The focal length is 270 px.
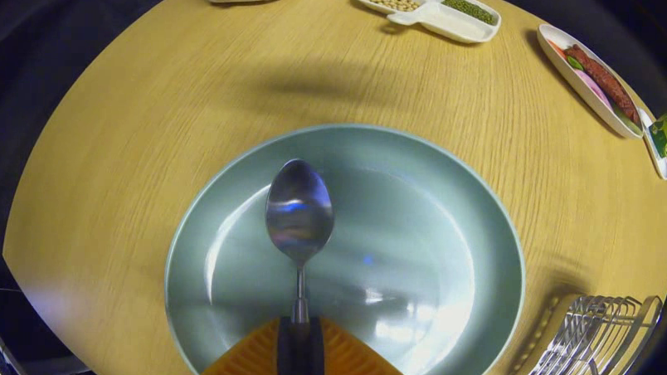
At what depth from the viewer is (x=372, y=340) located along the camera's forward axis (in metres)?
0.133

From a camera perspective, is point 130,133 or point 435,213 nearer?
point 435,213

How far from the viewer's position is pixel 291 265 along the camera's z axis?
0.150 m

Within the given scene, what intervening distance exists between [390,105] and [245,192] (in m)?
0.124

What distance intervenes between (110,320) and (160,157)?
0.556 feet

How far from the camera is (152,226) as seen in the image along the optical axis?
0.555ft

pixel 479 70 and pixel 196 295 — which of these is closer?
pixel 196 295

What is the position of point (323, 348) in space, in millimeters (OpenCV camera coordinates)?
(-3, 78, 96)

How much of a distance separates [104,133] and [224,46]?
0.167 m

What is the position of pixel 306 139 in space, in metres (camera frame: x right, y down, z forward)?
(-0.015, -0.032, 0.154)

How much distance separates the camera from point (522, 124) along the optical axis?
0.597ft

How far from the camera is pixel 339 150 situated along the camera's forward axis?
0.162 meters

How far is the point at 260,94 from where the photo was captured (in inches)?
7.99

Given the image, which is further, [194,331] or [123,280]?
[123,280]

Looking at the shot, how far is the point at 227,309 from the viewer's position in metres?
0.140

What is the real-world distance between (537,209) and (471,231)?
69 millimetres

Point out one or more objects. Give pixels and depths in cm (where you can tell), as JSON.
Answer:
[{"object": "plate", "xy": [430, 181], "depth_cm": 15.7}, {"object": "spoon", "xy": [299, 214]}]

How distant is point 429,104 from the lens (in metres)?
0.190
